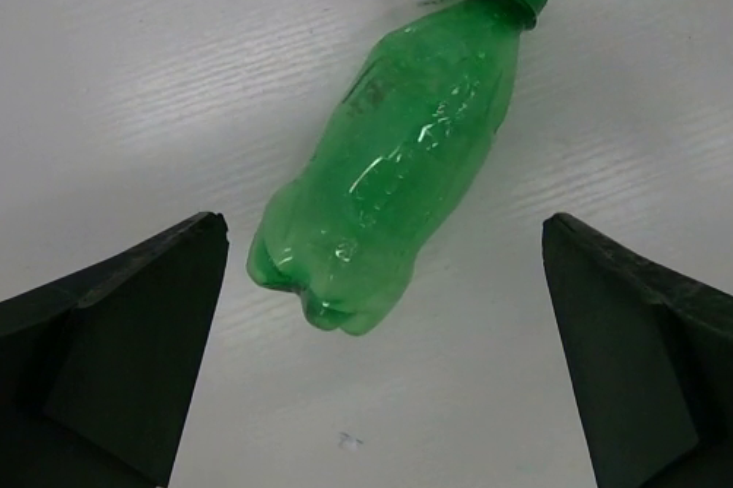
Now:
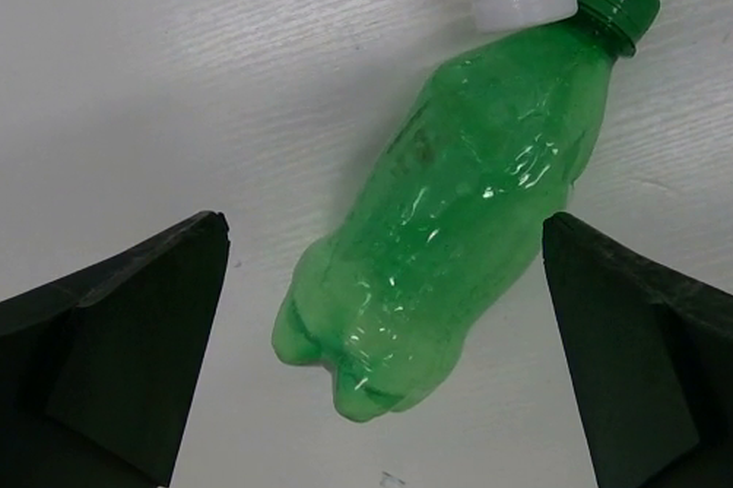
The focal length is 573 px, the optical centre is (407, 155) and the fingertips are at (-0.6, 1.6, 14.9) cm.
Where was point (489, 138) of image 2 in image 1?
[427, 83]
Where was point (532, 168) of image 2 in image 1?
[463, 102]
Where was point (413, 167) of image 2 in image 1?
[366, 107]
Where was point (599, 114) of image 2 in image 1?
[512, 66]
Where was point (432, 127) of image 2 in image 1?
[381, 77]
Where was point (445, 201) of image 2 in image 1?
[393, 136]
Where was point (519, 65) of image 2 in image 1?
[447, 28]
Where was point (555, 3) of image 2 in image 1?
out of view
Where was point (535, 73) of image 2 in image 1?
[460, 33]
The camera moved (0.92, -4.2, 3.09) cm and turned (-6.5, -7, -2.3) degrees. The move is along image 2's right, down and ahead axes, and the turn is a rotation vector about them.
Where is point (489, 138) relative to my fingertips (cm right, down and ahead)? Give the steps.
In image 1: (427, 83)
Lens distortion: small
With the camera's turn undone = (427, 83) rotated by (6.5, 7, 2.3) degrees = (503, 17)
Shift in y = 17 - 138 = -121 px
Pixels from centre = 17 - 155 = -138 px
Depth = (focal length * move down - pixels from centre * move ahead) / shift = (573 * (-4.2) - (-138) * 3.09) / (-121) = (-2406.6 - (-426.42)) / (-121) = -1980.18 / (-121) = 16.4 cm
Right of the camera = (x - centre x) * depth / focal length = (489 - 407) * 16.4 / 573 = 2.3 cm
Down from the camera = (y - centre y) * depth / focal length = (138 - 155) * 16.4 / 573 = -0.5 cm
Offset = (right, down, depth) - fingertips = (2.3, -0.5, 16.4) - (-0.6, 1.6, 14.9) = (2.9, -2.1, 1.5) cm
Between the fingers? no
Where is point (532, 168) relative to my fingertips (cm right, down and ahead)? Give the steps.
In image 1: (463, 102)
Lens distortion: small
With the camera's turn undone = (463, 102) rotated by (6.5, 7, 2.3) degrees = (540, 37)
Shift in y = 37 - 168 = -131 px
Pixels from centre = 37 - 155 = -118 px
Depth = (focal length * move down - pixels from centre * move ahead) / shift = (573 * (-4.2) - (-118) * 3.09) / (-131) = (-2406.6 - (-364.62)) / (-131) = -2041.98 / (-131) = 15.6 cm
Right of the camera = (x - centre x) * depth / focal length = (532 - 407) * 15.6 / 573 = 3.4 cm
Down from the camera = (y - centre y) * depth / focal length = (168 - 155) * 15.6 / 573 = 0.4 cm
Offset = (right, down, depth) - fingertips = (3.4, 0.4, 15.6) - (-0.6, 1.6, 14.9) = (4.0, -1.2, 0.7) cm
Between the fingers? maybe
